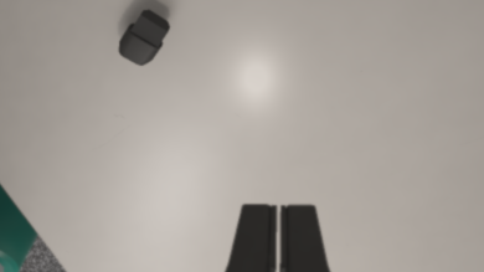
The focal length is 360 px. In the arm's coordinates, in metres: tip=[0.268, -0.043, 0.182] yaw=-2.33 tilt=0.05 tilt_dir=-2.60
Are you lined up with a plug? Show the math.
Plug: at (144, 37)
Where the gripper would land: (270, 21)
Gap right in the picture ~ -0.071 m
Gap up in the picture ~ -0.004 m
Picture right, in the arm's axes = (cos(yaw), sin(yaw)) = (cos(-2.33), sin(-2.33)) = (-0.688, -0.725)
Picture up, in the arm's axes = (-sin(yaw), cos(yaw)) = (0.725, -0.688)
Move = gap right * picture right + gap up * picture up = -0.071 * (-0.688, -0.725) + (-0.004) * (0.725, -0.688) = (0.046, 0.054) m
Target = tip + move = (0.268, -0.043) + (0.046, 0.054) = (0.314, 0.011) m
Distance to move = sqrt(0.046**2 + 0.054**2) = 0.071 m
Lined up (within 0.02 m)? 0.071 >= 0.02, so no
